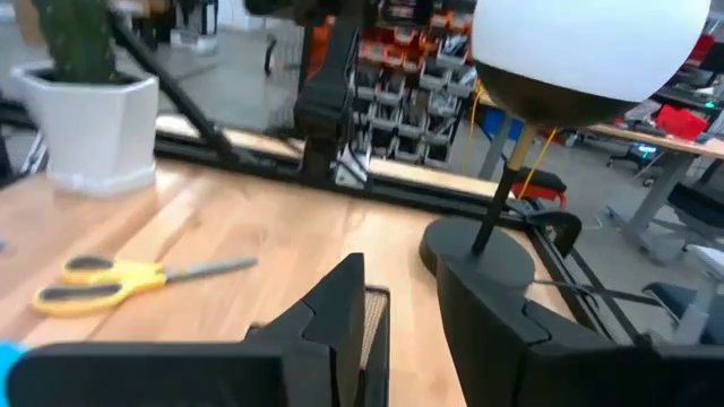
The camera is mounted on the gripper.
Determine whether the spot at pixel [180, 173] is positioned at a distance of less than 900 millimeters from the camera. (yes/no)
Yes.
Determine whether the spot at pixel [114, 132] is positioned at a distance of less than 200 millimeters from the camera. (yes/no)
No.
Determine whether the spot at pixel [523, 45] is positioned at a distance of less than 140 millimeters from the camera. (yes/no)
No.
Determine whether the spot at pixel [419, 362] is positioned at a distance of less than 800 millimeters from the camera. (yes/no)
Yes.
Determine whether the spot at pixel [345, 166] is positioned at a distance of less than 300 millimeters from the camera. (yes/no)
No.
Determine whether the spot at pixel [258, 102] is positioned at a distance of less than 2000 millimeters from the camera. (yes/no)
No.
